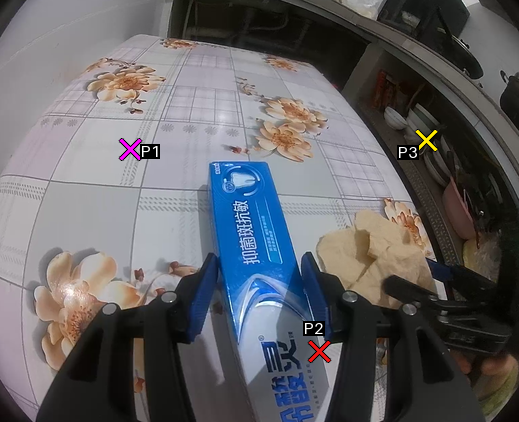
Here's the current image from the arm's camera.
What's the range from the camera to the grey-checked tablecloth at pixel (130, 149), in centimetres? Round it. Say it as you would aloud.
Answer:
seventeen centimetres
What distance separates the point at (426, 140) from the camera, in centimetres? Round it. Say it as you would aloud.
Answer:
sixty-six centimetres
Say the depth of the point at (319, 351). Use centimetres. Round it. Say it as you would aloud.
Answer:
nine centimetres
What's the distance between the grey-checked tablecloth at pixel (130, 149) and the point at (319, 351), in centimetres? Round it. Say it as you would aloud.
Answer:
twenty-two centimetres
